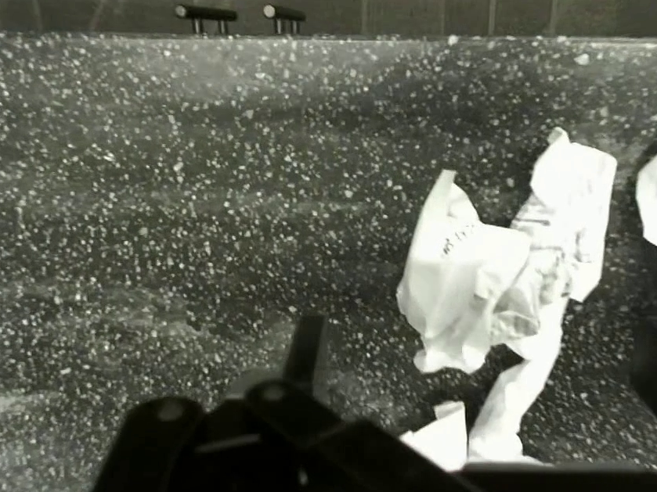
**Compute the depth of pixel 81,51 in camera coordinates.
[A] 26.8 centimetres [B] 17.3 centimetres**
A

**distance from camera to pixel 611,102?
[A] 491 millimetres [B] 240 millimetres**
B

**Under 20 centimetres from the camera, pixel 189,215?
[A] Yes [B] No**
B

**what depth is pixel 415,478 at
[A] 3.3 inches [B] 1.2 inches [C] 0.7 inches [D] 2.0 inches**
A

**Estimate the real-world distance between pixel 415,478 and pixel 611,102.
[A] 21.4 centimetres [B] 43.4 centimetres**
A

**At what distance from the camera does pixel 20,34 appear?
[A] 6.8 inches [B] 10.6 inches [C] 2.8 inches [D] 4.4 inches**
B

